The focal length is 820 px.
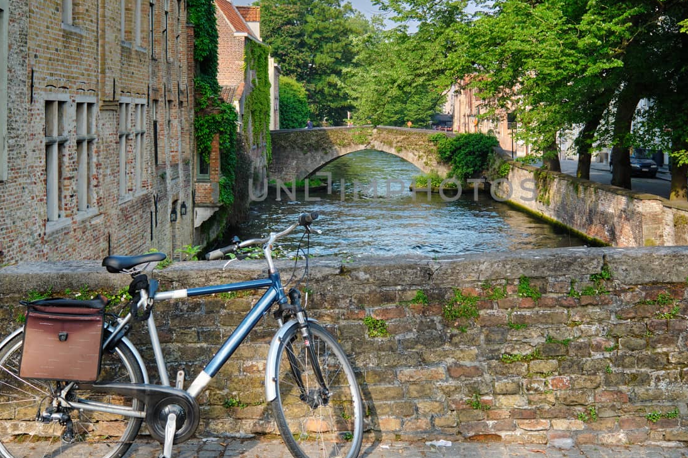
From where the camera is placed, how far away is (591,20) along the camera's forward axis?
16.3 metres

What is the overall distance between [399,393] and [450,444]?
1.31ft

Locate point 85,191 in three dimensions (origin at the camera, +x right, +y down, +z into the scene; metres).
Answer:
(-4.55, -0.67, 14.77)

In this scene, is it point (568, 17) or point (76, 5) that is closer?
point (76, 5)

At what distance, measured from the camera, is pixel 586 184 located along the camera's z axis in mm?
25381

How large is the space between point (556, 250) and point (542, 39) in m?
13.1

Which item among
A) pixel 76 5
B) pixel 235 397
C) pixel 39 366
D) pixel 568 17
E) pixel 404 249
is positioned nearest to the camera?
pixel 39 366

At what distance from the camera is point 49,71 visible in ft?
40.5

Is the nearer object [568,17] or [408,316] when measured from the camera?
[408,316]

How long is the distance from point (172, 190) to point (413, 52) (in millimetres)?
13052

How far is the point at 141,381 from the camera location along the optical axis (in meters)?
4.09

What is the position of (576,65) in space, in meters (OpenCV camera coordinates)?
(4.82, -3.38, 16.66)

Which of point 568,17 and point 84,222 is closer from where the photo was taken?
point 84,222

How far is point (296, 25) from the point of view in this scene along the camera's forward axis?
78233 millimetres

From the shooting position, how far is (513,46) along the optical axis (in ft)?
57.2

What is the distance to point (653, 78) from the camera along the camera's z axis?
1942cm

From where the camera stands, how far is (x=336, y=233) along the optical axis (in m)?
29.2

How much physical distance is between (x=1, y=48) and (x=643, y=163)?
1471 inches

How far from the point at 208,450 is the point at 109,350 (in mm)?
834

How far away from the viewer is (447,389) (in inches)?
186

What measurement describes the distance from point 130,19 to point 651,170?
3189cm

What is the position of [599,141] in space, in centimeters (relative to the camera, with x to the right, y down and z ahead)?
(708, -241, 2232)

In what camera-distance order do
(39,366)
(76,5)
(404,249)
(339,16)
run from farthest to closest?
(339,16) → (404,249) → (76,5) → (39,366)
